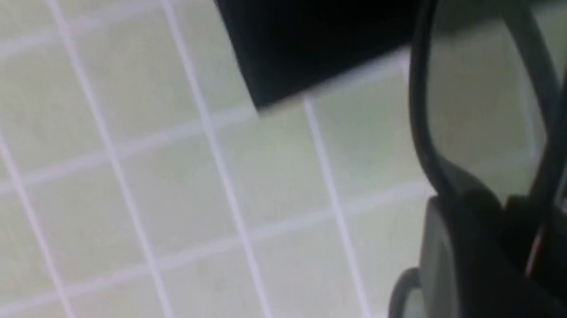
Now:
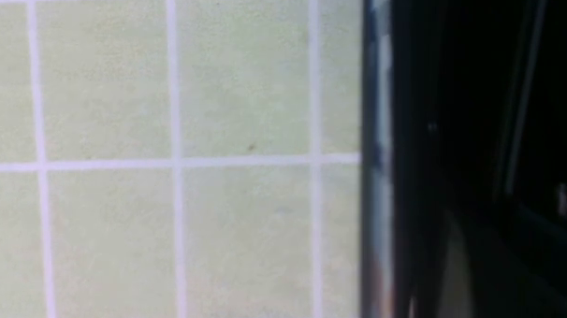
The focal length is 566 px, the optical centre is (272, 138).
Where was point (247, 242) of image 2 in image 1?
out of view
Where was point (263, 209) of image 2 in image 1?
out of view
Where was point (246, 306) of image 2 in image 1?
[105, 6]
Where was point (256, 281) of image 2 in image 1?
out of view
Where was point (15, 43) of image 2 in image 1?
out of view
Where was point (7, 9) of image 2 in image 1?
out of view
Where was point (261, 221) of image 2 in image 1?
out of view
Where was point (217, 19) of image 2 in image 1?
out of view
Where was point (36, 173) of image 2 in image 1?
out of view
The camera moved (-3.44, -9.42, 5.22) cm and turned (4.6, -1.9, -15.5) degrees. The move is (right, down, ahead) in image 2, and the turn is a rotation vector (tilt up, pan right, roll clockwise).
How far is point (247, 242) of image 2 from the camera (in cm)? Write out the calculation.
Match in image 1: out of view, so can't triangulate
Depth by eye ~ 16.3 cm
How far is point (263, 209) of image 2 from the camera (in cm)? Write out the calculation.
Match in image 1: out of view, so can't triangulate
Depth by eye ~ 16.1 cm
